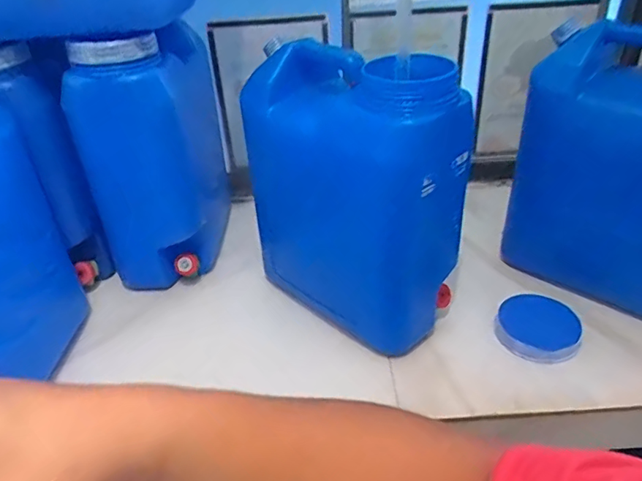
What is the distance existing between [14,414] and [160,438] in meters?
0.061

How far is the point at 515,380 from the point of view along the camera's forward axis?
0.772m

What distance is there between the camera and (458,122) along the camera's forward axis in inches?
23.02

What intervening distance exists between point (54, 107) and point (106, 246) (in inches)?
10.04

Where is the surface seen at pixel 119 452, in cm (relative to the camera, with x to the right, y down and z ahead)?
(-8.7, 9.2, 22.4)

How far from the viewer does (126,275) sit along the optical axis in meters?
0.914

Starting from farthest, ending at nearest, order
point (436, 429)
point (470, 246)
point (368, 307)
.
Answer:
point (470, 246) > point (368, 307) > point (436, 429)

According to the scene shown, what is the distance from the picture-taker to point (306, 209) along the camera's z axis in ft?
2.435

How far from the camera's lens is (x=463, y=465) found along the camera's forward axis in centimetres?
29.5

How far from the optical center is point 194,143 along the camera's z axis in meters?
0.863

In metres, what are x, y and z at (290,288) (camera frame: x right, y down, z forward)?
(-0.050, 0.079, 0.852)

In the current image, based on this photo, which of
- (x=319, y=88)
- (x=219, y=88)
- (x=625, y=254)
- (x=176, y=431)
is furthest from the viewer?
(x=625, y=254)

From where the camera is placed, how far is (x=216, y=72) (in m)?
1.024

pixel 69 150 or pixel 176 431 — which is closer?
pixel 176 431

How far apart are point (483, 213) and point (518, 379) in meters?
0.441

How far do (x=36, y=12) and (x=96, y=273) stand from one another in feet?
1.470

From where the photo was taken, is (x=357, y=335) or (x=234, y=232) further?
(x=234, y=232)

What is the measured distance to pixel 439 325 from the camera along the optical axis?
82.8 centimetres

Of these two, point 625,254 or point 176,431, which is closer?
point 176,431

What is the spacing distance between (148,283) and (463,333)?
1.821 ft

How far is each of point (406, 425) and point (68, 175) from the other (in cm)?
69.8

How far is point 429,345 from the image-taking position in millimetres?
789

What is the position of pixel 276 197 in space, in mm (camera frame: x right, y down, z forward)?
(-66, -63, 765)
